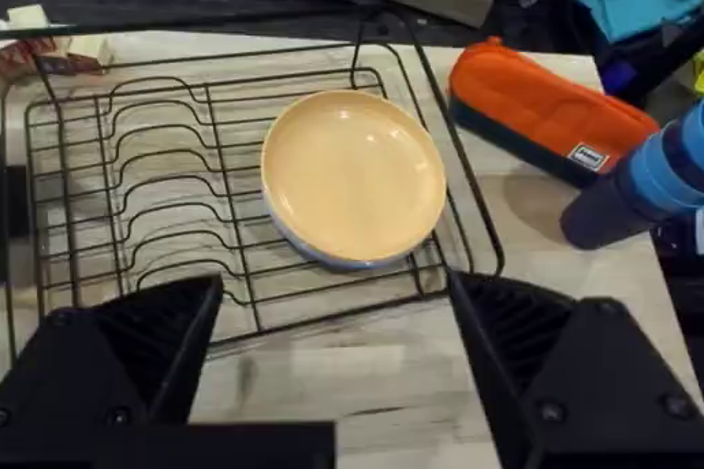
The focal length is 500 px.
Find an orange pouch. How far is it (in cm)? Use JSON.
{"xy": [547, 107], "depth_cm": 51.7}
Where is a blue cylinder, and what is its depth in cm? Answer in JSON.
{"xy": [670, 167], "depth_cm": 39.9}
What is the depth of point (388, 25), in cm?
173.4
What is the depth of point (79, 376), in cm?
12.6
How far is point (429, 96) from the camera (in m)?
0.582
